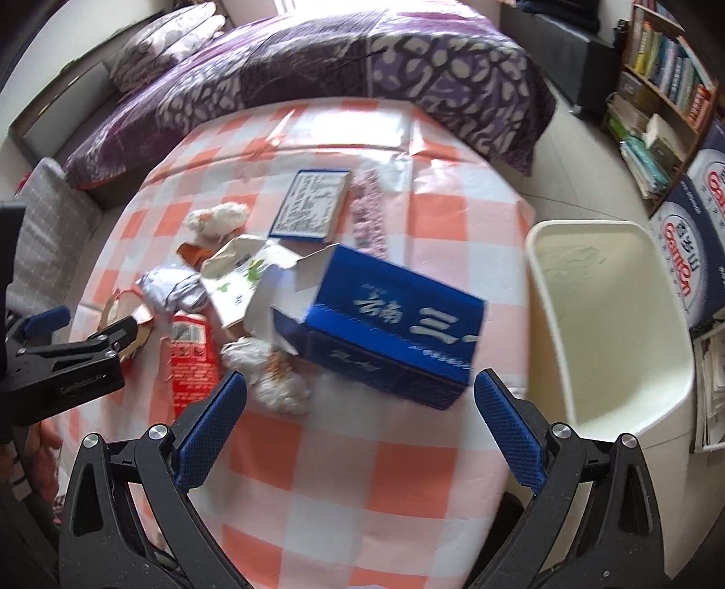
How far apart are the spot at (244,155) and the spot at (362,125) in real space, point to point? Reply in plain English.
The Euclidean distance from the spot at (244,155) to the spot at (362,125) measures 6.6 inches.
How far apart, point to point, are the spot at (390,513) and the spot at (277,165)? Reply in plain English.
The real-world distance between the spot at (390,513) and the spot at (277,165) is approximately 14.7 inches.
So how far away from us is the spot at (235,121) in this picture? Reply in plain English.
The spot at (235,121) is at a depth of 15.8 inches.
